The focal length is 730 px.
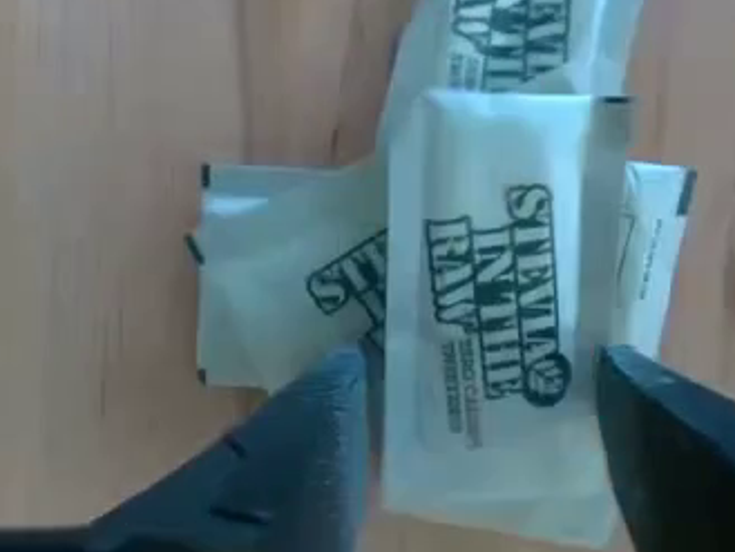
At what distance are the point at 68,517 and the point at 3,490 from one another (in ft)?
0.038

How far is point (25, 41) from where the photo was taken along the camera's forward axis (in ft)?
0.383

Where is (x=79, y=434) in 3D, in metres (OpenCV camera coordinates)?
(-0.047, 0.026, 0.122)

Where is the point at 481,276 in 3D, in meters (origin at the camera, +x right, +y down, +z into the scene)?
(0.015, 0.000, 0.096)

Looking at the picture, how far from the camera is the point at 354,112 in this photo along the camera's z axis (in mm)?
114

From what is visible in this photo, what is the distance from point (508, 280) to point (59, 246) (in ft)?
0.237

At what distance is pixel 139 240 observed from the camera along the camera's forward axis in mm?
118

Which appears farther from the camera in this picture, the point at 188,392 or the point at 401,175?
the point at 188,392

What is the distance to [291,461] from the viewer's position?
0.071m

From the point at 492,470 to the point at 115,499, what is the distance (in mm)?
63

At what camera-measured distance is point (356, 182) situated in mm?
104

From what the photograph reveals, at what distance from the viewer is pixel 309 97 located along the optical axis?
0.115m

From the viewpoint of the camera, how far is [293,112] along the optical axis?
0.377 feet

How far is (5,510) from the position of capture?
0.407ft

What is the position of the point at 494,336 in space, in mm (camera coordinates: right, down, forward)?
(17, 8, 97)

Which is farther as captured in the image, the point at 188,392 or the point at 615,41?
the point at 188,392

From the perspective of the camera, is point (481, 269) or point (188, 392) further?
point (188, 392)

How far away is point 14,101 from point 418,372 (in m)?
0.077

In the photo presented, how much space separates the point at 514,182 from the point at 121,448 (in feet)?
0.252

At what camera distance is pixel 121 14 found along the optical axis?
11.5 cm

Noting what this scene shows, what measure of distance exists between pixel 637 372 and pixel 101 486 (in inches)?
3.41
